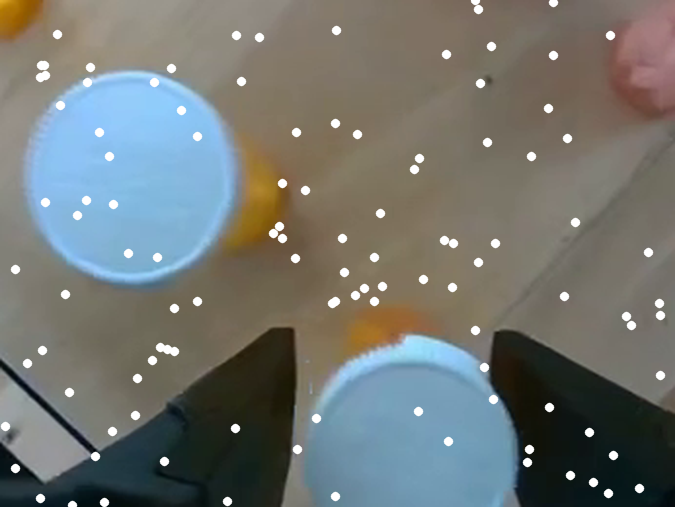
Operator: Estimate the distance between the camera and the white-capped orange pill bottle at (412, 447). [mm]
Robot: 78 mm
